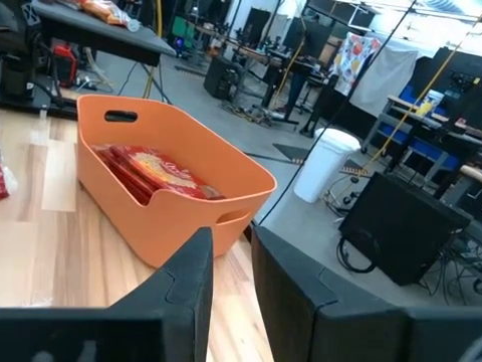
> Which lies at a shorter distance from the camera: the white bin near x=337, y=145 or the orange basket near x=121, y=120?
the orange basket
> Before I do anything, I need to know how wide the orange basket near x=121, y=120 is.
0.28 meters
